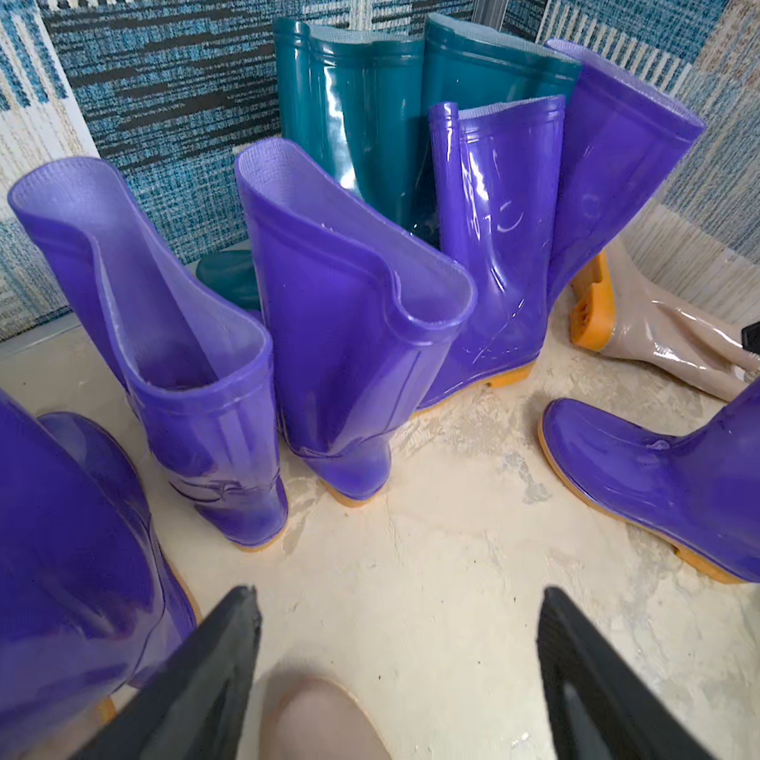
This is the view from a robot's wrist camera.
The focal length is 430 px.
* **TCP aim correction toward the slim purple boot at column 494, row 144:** 0.085 m to the right / 0.084 m up
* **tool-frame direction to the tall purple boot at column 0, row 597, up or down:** down
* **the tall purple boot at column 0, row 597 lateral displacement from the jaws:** 0.122 m to the left
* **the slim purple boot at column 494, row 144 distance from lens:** 0.386 m
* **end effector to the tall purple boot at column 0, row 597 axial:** 0.024 m
